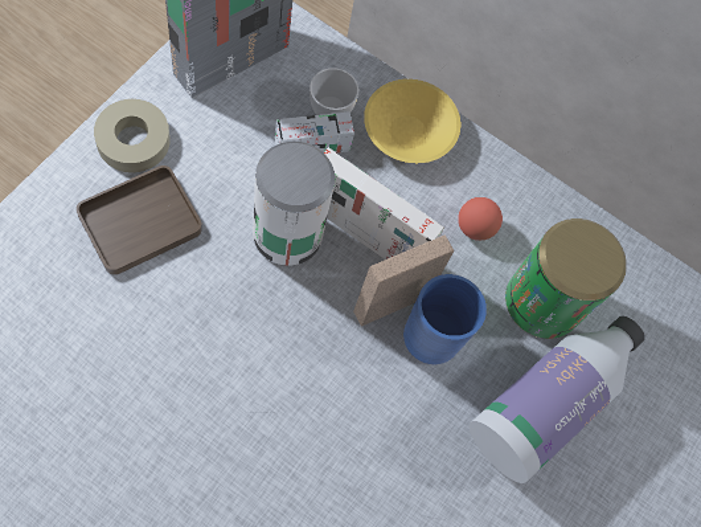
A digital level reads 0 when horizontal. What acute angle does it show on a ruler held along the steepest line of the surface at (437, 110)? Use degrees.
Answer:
40
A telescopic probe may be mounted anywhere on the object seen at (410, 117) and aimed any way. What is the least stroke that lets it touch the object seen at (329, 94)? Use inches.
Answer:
0.4
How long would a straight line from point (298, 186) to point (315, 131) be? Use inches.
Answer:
5.3
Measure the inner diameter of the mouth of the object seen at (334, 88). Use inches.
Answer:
1.7
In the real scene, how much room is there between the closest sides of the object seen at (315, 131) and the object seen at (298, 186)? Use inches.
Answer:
1.9
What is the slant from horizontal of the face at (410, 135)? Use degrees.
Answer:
0
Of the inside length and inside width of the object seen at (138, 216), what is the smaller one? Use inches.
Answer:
2.9
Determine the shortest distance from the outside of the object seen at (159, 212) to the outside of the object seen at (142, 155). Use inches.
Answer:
0.3
